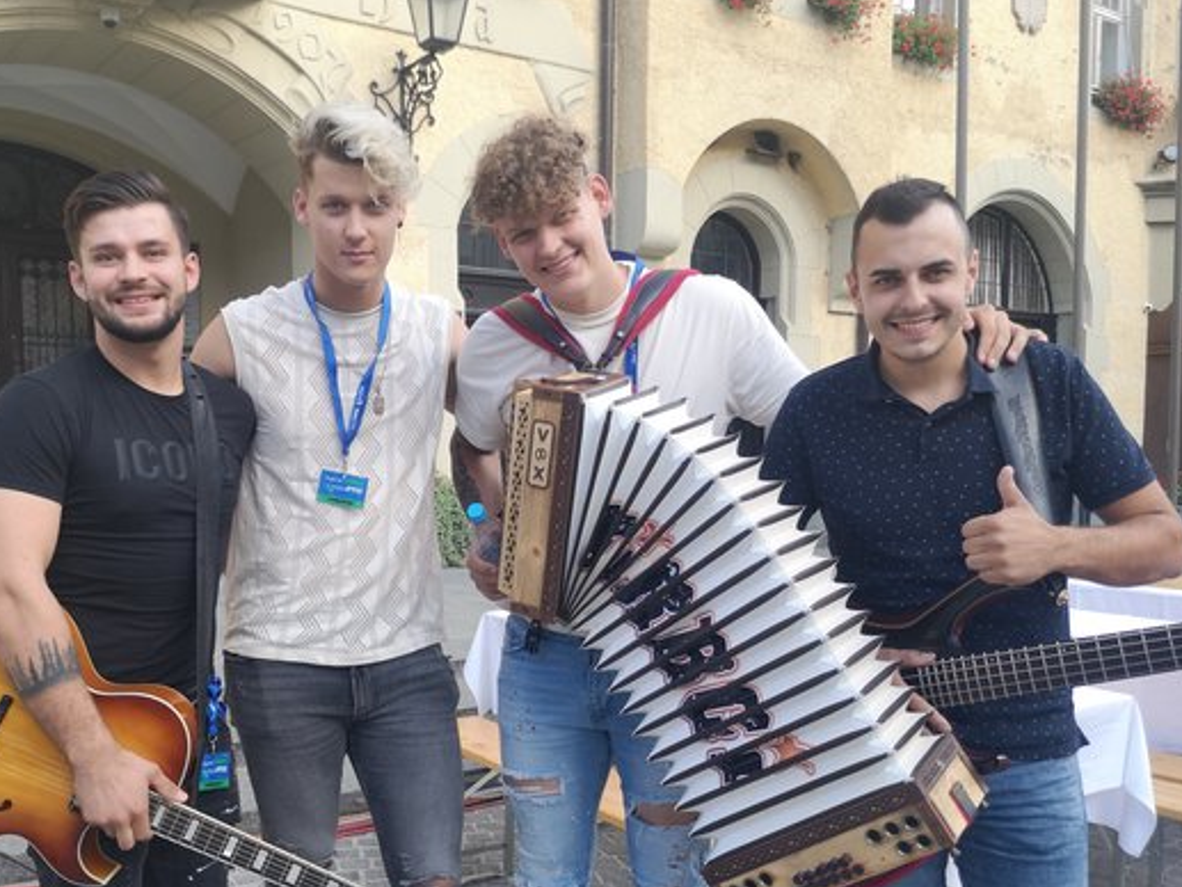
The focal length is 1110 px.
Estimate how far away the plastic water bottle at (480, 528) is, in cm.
239.3
